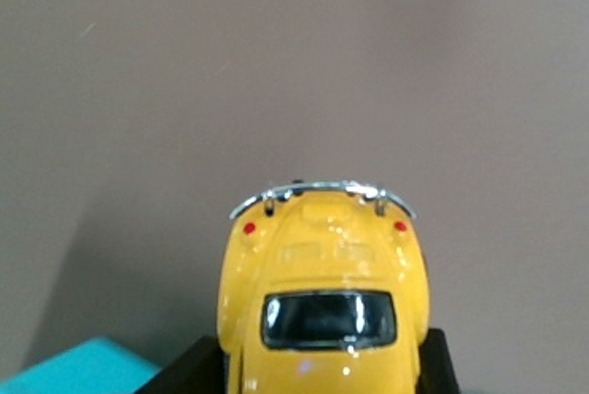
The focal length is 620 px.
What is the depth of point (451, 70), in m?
0.366
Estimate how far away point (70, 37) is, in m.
0.399
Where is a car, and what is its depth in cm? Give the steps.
Location: (323, 279)
Edge pixels: (223, 349), (417, 349)
Apparent span = 417 - 223 = 194 px
Physical span ~ 4.2 cm
Distance = focal length * physical span / apparent span = 620 * 4.2 / 194 = 13.4 cm
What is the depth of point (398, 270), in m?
0.133
